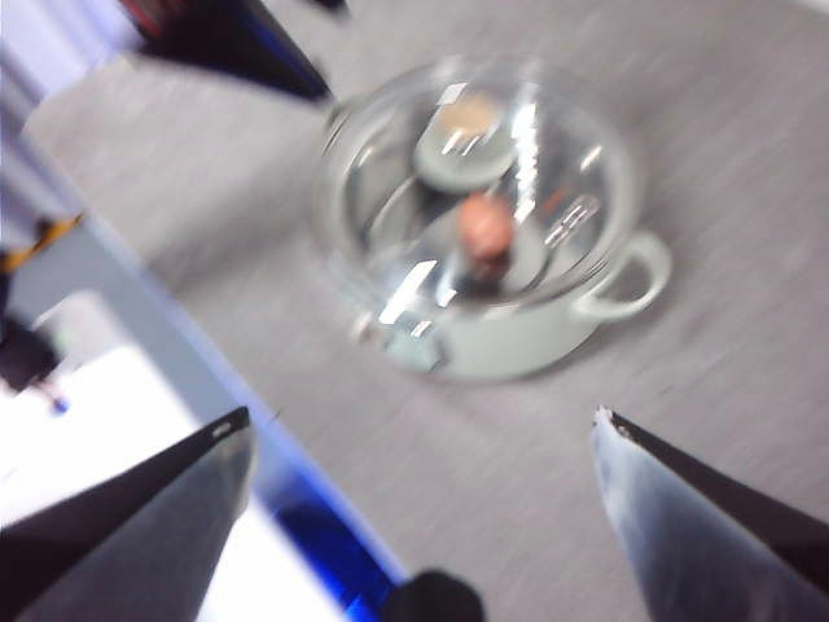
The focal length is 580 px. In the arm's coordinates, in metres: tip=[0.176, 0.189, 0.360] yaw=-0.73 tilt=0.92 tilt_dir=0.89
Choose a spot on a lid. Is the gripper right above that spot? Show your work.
Lid: pixel (461, 182)
Going straight down, the gripper lands at: (447, 593)
Gap right in the image ≈ 0.014 m
Gap up in the image ≈ 0.234 m
Image right, in the arm's axes = (cos(yaw), sin(yaw)) = (cos(-0.73), sin(-0.73)) = (0.745, -0.667)
Image up, in the arm's axes = (-sin(yaw), cos(yaw)) = (0.667, 0.745)
Move = gap right · image right + gap up · image up = 0.014 · (0.745, -0.667) + 0.234 · (0.667, 0.745) = (0.167, 0.165) m
New position = tip + move = (0.176, 0.189) + (0.167, 0.165) = (0.343, 0.354) m
Length of the move = √(0.167² + 0.165²) = 0.235 m
Lined up (within 0.02 m)? 0.235 ≥ 0.02, so no
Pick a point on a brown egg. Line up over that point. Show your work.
Brown egg: pixel (485, 217)
Going straight down, the gripper lands at: (447, 593)
Gap right in the image ≈ 0.036 m
Gap up in the image ≈ 0.271 m
Image right, in the arm's axes = (cos(yaw), sin(yaw)) = (cos(-0.73), sin(-0.73)) = (0.745, -0.667)
Image up, in the arm's axes = (-sin(yaw), cos(yaw)) = (0.667, 0.745)
Move = gap right · image right + gap up · image up = 0.036 · (0.745, -0.667) + 0.271 · (0.667, 0.745) = (0.208, 0.178) m
New position = tip + move = (0.176, 0.189) + (0.208, 0.178) = (0.384, 0.367) m
Length of the move = √(0.208² + 0.178²) = 0.274 m
Lined up before moving (within 0.02 m)? 0.274 ≥ 0.02, so no
